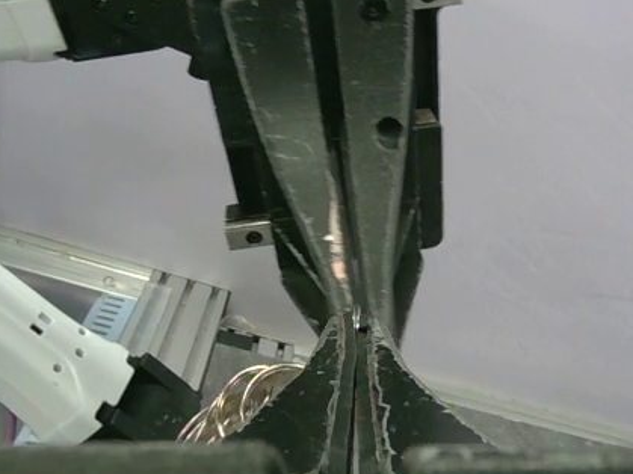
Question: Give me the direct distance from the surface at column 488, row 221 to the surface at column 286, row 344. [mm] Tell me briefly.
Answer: About 267 mm apart.

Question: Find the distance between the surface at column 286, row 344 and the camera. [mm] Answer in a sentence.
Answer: The depth is 751 mm.

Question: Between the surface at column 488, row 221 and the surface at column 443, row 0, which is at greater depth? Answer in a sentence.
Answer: The surface at column 488, row 221 is farther.

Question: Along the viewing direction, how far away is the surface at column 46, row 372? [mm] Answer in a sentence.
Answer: I'd estimate 398 mm.

